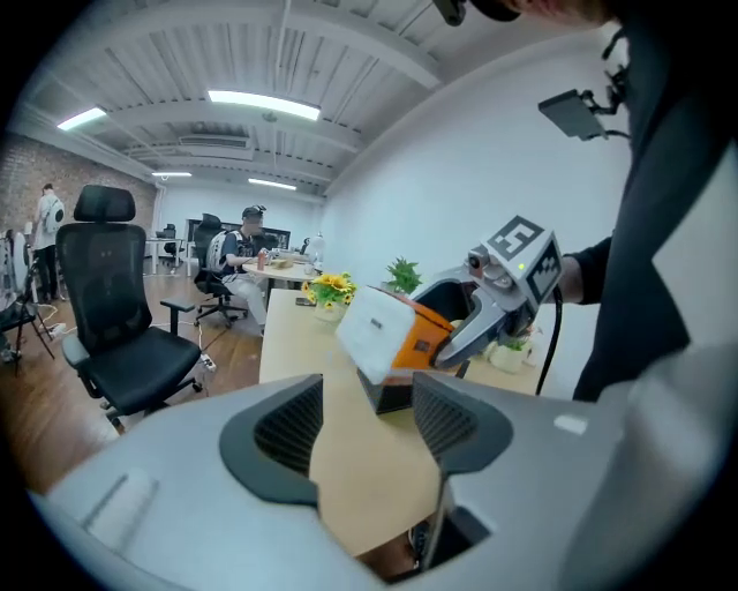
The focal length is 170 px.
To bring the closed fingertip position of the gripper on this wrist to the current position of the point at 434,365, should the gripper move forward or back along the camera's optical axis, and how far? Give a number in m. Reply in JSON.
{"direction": "forward", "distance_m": 0.056}

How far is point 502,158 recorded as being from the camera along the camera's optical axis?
78.6cm

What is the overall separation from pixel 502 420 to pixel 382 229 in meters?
2.196

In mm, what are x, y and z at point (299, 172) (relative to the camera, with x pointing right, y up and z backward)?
(-1811, 3148, -3842)

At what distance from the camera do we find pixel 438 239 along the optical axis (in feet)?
4.275

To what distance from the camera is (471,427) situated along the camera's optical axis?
0.049 m

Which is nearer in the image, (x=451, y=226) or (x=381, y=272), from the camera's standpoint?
(x=451, y=226)

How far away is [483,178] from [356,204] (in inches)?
89.45

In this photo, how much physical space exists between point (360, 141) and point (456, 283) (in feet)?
11.904

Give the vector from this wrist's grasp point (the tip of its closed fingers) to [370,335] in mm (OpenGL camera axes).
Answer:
(-6, 15, -45)

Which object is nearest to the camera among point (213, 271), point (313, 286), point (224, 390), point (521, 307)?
point (521, 307)

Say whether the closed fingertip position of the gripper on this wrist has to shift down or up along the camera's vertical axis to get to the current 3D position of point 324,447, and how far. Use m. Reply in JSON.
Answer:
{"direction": "down", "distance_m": 0.165}

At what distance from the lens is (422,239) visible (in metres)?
1.468

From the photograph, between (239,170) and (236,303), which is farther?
(239,170)

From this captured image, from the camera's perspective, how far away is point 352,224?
2940mm

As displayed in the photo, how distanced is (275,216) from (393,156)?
170.41 inches

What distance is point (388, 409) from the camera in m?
0.277

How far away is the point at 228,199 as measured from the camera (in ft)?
12.638

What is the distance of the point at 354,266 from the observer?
9.052 feet

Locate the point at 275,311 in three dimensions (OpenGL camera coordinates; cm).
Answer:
(-35.6, -7.0, -61.3)

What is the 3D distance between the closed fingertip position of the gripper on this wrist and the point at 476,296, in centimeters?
14.5

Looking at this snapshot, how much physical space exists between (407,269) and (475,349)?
80.2 cm

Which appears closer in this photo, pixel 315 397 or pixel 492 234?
pixel 315 397

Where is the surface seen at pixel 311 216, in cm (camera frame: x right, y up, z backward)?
(-183.9, 248.5, -524.0)

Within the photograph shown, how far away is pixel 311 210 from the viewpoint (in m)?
5.192

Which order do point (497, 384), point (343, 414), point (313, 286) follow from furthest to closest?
point (313, 286) > point (497, 384) > point (343, 414)

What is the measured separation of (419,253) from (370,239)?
0.988 meters
